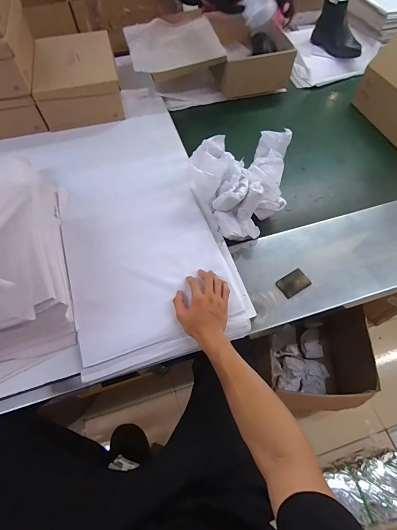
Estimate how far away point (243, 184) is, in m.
0.714
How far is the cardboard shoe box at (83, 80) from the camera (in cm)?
96.0
